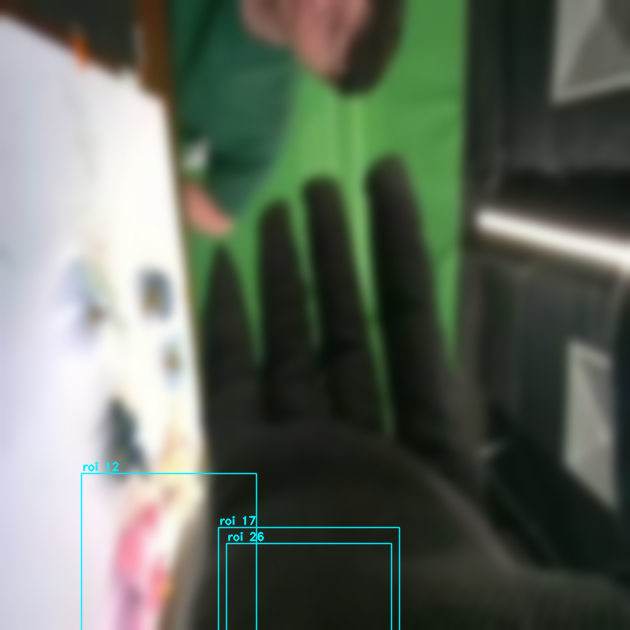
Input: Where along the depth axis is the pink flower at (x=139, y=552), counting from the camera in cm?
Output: It's 25 centimeters away.
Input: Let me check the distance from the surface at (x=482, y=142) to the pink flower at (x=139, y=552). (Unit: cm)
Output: Best guess: 264 centimeters.
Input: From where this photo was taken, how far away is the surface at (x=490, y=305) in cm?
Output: It's 229 centimeters away.
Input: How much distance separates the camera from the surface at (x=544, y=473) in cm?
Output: Somewhere near 207 centimeters.
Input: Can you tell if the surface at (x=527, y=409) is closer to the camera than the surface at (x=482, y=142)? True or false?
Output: true
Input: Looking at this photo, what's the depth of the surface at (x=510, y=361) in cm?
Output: Somewhere near 215 centimeters.
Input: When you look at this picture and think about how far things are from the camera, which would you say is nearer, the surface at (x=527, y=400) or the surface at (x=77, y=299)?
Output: The surface at (x=77, y=299) is nearer.
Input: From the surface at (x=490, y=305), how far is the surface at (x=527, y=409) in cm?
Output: About 47 centimeters apart.
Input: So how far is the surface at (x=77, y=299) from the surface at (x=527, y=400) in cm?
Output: Looks like 238 centimeters.
